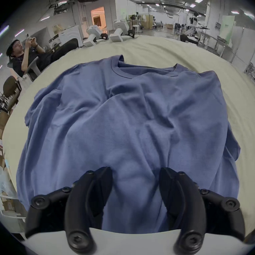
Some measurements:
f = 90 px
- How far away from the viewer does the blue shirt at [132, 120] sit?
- Roughly 6.5 inches.
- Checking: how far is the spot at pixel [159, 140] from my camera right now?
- The camera is 5.6 inches from the spot at pixel [159, 140].
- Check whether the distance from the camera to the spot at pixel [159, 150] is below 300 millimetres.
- Yep.
